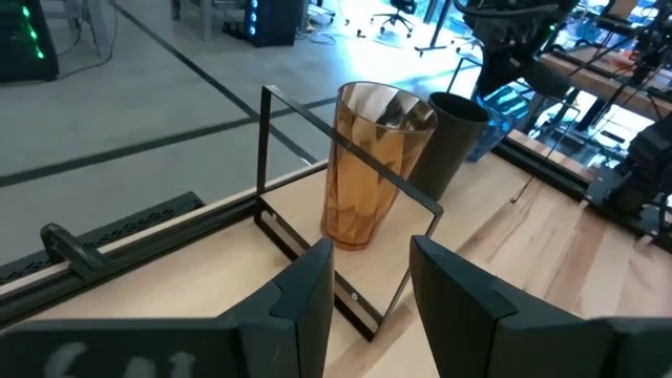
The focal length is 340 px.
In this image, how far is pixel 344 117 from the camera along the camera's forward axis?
0.272 meters

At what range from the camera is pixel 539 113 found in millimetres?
1949

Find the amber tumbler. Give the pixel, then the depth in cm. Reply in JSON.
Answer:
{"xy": [358, 193], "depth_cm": 30.8}

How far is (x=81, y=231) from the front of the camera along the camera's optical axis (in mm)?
1271

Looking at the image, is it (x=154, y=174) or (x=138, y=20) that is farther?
(x=138, y=20)

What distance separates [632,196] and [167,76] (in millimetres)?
2529

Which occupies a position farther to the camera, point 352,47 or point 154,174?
point 352,47

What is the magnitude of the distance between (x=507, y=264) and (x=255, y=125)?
183.9cm

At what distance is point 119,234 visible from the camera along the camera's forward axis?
67.4 centimetres

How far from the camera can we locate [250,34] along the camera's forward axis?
10.031ft

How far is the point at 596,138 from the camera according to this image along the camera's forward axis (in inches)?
97.48

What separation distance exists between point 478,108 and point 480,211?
16.4 cm

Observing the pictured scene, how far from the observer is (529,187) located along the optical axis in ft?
2.092

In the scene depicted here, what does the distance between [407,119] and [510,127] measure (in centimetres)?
28.6

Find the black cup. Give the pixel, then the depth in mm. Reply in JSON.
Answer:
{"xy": [452, 137], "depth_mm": 396}

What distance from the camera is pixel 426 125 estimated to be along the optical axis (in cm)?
30.1

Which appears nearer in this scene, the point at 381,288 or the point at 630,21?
the point at 381,288

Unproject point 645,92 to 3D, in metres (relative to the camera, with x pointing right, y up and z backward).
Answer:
(1.320, 0.430, -1.453)

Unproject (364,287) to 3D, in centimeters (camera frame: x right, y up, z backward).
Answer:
(2.5, -9.4, -33.8)
